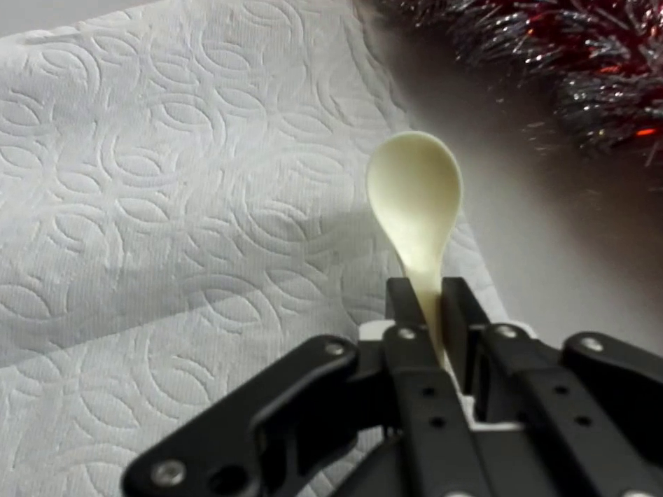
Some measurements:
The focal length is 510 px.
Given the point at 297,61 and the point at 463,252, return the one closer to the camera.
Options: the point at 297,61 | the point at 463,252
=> the point at 463,252
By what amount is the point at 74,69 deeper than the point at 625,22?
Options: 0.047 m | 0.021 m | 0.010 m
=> 0.047 m
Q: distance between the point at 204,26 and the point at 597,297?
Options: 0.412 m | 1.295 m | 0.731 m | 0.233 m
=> 0.233 m
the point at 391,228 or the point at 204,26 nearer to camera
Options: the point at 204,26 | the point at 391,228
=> the point at 391,228
